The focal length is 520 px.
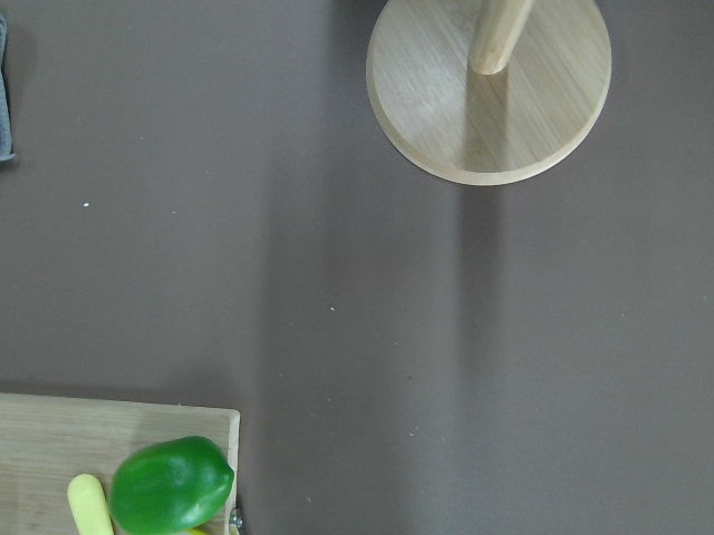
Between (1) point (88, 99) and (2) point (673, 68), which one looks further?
(1) point (88, 99)

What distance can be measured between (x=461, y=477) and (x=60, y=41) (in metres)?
0.397

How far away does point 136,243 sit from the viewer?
345 millimetres

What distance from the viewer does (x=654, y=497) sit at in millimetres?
304

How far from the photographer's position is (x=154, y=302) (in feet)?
1.119

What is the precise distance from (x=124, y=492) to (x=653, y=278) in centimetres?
32.6

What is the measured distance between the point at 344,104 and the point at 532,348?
0.195 m

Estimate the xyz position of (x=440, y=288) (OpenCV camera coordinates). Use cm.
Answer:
(5.1, 1.4, 32.3)

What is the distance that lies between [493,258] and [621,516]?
0.560 feet

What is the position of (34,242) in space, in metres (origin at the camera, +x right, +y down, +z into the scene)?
(-0.222, -0.016, 0.352)

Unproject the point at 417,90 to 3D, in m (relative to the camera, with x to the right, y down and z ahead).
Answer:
(0.037, -0.109, 0.320)

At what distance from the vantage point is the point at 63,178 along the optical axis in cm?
35.3

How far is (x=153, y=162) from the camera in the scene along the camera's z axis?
0.347 m

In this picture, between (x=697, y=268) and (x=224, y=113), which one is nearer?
(x=697, y=268)

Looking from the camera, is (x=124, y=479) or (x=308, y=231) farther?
(x=308, y=231)

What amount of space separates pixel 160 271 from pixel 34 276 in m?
0.090

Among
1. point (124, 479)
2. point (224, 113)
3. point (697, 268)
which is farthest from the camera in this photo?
point (224, 113)

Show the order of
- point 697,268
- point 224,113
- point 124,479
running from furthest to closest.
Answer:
point 224,113
point 697,268
point 124,479

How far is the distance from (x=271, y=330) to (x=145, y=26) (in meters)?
0.226

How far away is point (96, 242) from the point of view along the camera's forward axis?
348mm

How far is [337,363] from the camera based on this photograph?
0.327 m

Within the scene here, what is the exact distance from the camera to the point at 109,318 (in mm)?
343

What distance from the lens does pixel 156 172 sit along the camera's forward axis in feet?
1.136
